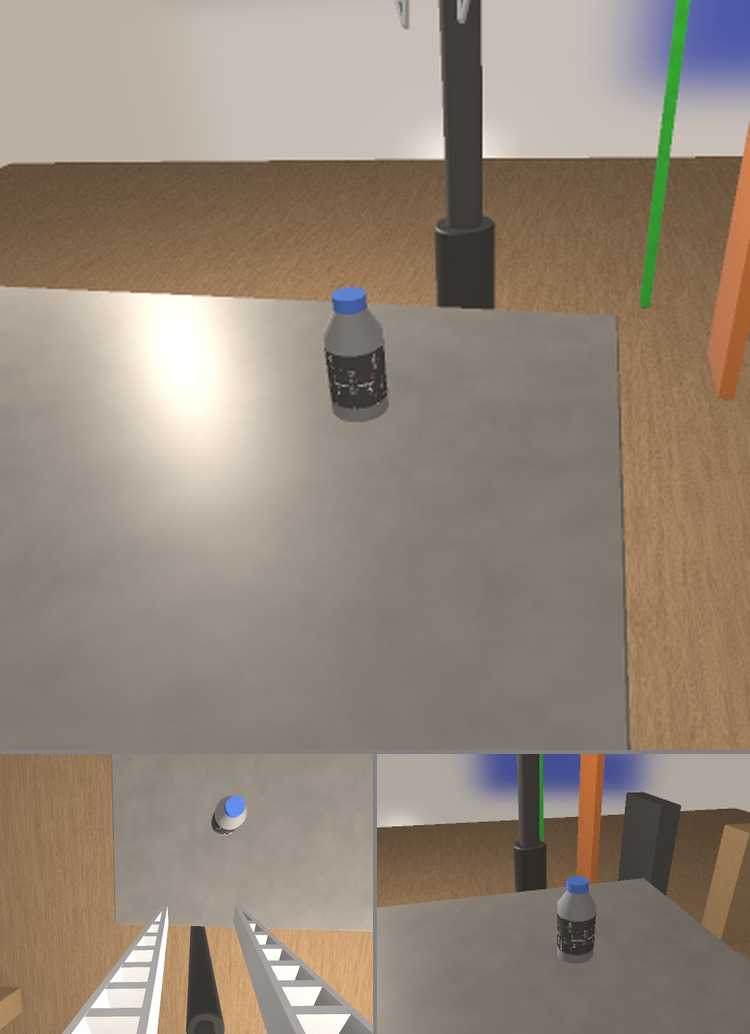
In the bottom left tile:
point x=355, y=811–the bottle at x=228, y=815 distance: 30.1 centimeters
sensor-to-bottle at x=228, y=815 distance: 32.7 centimeters
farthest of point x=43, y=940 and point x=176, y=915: point x=43, y=940
